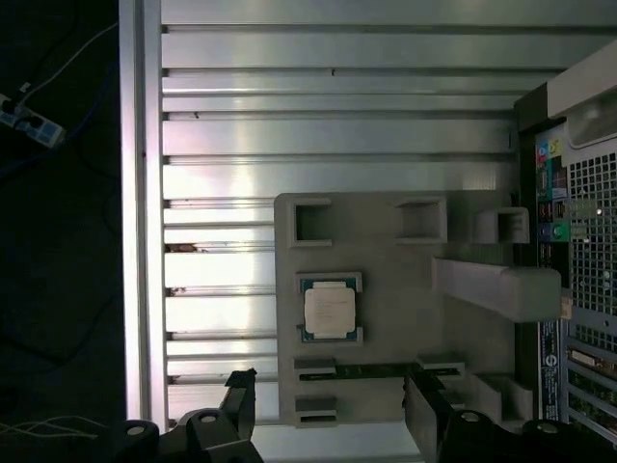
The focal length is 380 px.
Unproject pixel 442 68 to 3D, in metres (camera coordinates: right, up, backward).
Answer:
(0.124, 0.156, -0.352)

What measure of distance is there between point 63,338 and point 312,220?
1148 mm

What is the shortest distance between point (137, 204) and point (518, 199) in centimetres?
34.4

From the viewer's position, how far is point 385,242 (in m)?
0.343

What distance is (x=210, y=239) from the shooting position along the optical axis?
13.63 inches

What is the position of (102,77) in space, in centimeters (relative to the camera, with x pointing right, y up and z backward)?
(-62.9, 48.5, -115.4)

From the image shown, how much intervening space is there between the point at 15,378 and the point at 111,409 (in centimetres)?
30.1

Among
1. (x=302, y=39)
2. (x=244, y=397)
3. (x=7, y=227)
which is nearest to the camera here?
(x=244, y=397)

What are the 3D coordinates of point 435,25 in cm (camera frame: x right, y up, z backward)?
(11.8, 19.6, -35.2)

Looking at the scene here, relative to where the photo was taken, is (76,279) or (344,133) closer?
(344,133)

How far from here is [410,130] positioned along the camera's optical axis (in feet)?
1.149

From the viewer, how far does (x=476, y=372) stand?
347 millimetres

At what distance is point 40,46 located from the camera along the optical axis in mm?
1149

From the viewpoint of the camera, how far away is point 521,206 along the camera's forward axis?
0.337 metres

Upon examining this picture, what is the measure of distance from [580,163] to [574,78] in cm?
6.1

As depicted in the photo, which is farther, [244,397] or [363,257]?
[363,257]

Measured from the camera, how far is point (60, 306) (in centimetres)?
114.5

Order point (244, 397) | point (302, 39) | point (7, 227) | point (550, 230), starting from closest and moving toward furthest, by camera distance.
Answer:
point (244, 397) → point (550, 230) → point (302, 39) → point (7, 227)

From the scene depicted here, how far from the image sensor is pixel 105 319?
1.151 metres

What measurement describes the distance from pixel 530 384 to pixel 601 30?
336 millimetres

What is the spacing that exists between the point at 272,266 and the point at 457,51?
0.263 metres

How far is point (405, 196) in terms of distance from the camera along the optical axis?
0.345 meters

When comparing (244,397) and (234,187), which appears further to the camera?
(234,187)
